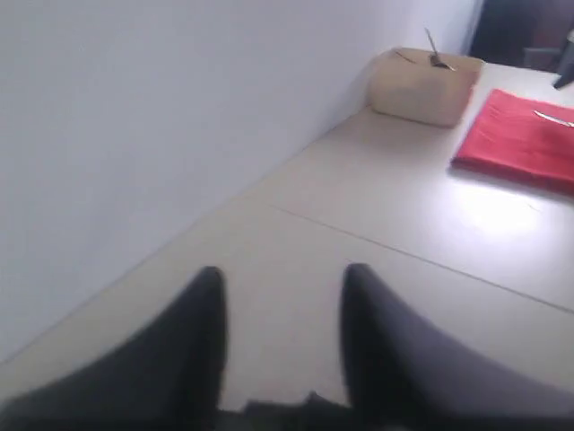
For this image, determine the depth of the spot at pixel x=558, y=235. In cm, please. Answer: ~61.8 cm
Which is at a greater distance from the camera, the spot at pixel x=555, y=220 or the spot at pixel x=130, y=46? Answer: The spot at pixel x=555, y=220
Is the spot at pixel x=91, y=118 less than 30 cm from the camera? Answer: No
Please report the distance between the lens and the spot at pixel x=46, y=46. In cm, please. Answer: ~36.6 cm
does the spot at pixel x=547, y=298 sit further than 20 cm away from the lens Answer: Yes
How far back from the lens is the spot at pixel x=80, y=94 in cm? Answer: ~40.8 cm
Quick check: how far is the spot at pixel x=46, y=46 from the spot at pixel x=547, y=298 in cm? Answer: ~57.1 cm
